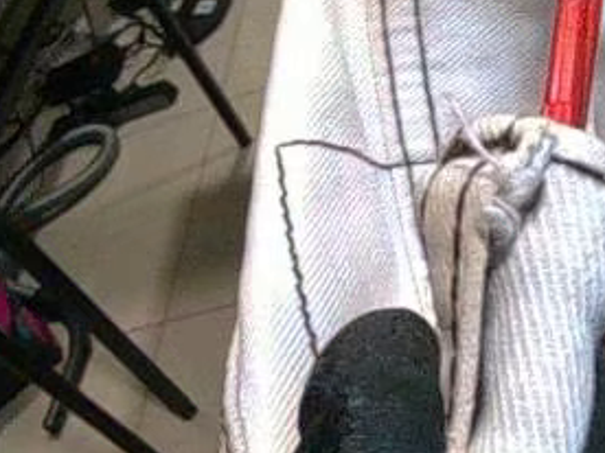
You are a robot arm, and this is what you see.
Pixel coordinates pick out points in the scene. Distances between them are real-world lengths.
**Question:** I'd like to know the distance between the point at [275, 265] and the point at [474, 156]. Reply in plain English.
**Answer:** It comes to 51 millimetres.

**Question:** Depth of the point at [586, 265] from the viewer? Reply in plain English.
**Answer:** 64 millimetres or so.

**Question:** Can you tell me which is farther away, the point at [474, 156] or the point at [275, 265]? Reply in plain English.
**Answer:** The point at [275, 265].

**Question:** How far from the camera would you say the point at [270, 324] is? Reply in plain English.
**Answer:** Approximately 116 millimetres.

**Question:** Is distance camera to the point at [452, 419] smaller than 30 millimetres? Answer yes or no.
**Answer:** No

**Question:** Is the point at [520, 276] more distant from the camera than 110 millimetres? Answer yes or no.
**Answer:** No

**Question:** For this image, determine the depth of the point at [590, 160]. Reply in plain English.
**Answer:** 66 millimetres.

